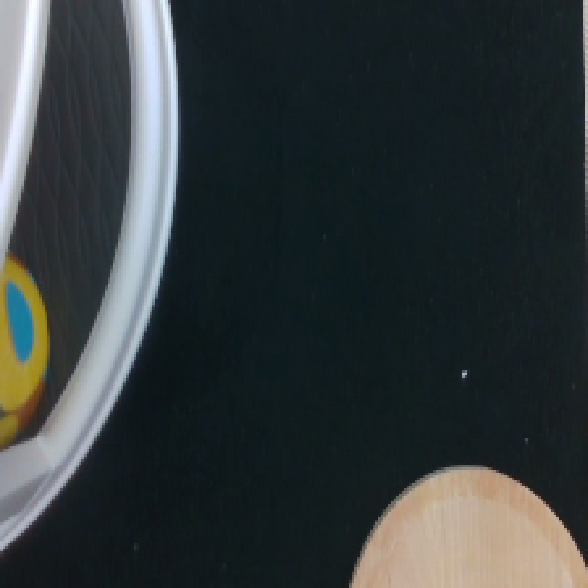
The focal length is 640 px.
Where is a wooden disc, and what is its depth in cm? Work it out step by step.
Position in the image: (473, 539)
Edges: (374, 527), (563, 527)
Apparent span = 563 - 374 = 189 px
Physical span ≈ 8.7 cm
Depth = focal length * physical span / apparent span = 640 * 8.7 / 189 = 29.5 cm
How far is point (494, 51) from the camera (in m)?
0.30
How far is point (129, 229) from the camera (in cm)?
28.3
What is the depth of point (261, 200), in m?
0.30
